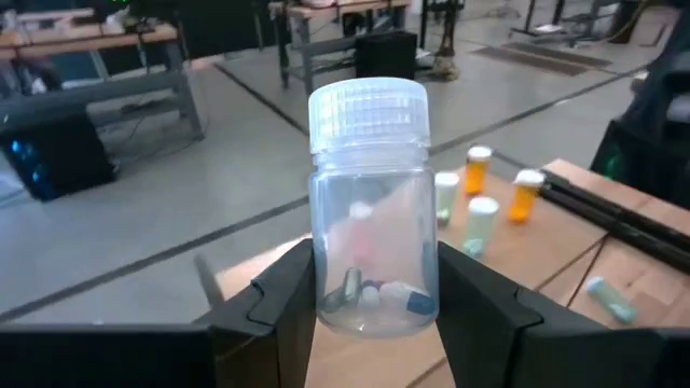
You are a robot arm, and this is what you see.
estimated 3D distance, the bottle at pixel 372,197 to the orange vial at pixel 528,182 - 13.7 inches
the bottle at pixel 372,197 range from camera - 3.4 inches
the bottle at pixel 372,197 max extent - 2.5 inches
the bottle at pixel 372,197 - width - 1.3 inches
